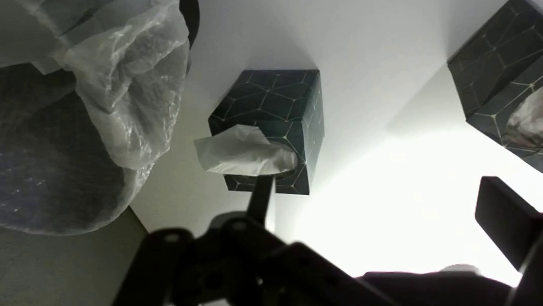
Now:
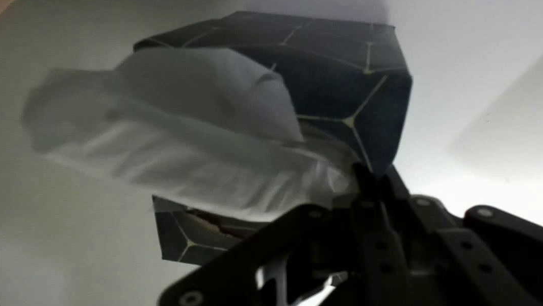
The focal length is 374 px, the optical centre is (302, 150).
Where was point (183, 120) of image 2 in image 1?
[263, 151]
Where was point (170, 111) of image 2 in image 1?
[258, 149]
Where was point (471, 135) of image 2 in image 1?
[395, 122]
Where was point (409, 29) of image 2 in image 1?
[356, 74]
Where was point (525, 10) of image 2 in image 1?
[412, 65]
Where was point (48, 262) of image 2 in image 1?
[167, 198]
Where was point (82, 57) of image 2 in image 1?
[184, 92]
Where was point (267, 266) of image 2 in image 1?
on the gripper
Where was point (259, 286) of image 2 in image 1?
on the gripper
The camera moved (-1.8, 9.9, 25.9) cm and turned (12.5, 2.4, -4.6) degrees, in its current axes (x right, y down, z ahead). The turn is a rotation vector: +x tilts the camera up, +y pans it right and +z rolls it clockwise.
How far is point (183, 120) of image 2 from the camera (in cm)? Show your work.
In image 1: (263, 151)
Lens distortion: small
Corrected for the turn = (263, 151) rotated by (-12.5, -2.4, 4.6) degrees = (243, 230)
Shift in y = 230 - 120 = 110 px
Pixels from centre = 230 - 150 = 80 px
Depth = (focal length * move down - pixels from centre * move ahead) / shift = (374 * 9.9 - 80 * 25.9) / 110 = (3702.6 - 2072) / 110 = 1630.6 / 110 = 14.8 cm
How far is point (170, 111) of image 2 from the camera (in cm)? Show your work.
In image 1: (258, 149)
Lens distortion: small
Corrected for the turn = (258, 149) rotated by (-12.5, -2.4, 4.6) degrees = (238, 228)
Shift in y = 228 - 111 = 117 px
Pixels from centre = 228 - 150 = 78 px
Depth = (focal length * move down - pixels from centre * move ahead) / shift = (374 * 9.9 - 78 * 25.9) / 117 = (3702.6 - 2020.2) / 117 = 1682.4 / 117 = 14.4 cm
